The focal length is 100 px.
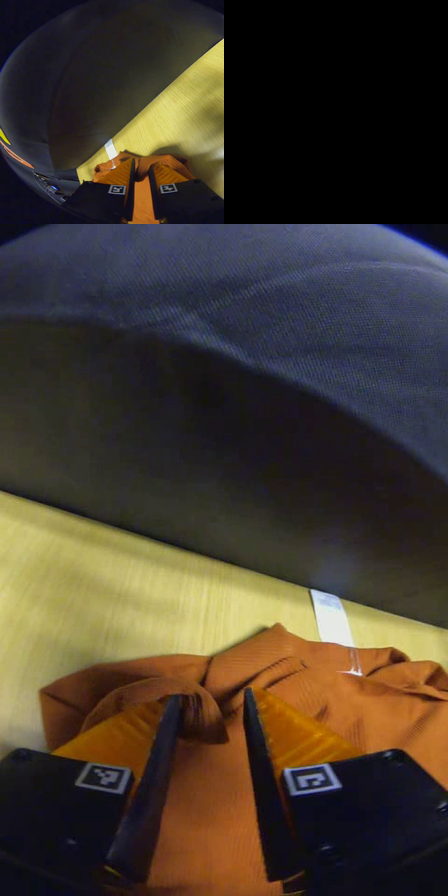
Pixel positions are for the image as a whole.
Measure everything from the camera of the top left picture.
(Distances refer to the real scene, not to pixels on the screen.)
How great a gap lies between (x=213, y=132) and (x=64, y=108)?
0.779ft

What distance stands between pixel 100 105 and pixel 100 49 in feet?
0.334

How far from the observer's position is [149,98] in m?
0.213

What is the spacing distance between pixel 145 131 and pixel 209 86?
18.2 centimetres

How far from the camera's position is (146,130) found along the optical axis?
21.5 cm

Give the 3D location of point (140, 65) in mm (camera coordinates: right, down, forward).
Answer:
(38, -79, 129)

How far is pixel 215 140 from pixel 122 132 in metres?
0.234

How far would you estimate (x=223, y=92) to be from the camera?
8.6 cm

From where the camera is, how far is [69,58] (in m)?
0.088

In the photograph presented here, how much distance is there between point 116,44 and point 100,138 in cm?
25.4

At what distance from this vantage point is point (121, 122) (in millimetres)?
250

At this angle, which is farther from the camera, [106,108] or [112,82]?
[106,108]

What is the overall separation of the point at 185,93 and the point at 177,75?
0.053 metres

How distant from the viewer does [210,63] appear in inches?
4.52

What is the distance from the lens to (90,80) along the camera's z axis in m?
0.124

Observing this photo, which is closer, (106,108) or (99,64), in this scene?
(99,64)

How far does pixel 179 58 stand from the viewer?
0.132 m

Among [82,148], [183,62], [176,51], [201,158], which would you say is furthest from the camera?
[82,148]

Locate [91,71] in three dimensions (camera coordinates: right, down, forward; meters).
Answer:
(-0.028, -0.056, 0.114)

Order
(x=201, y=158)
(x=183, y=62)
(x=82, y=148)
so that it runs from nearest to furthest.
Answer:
(x=201, y=158)
(x=183, y=62)
(x=82, y=148)

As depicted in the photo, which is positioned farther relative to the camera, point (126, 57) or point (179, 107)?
point (179, 107)

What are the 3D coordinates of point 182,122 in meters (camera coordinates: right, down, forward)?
(0.127, 0.022, 0.149)

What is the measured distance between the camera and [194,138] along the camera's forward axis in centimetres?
11.8
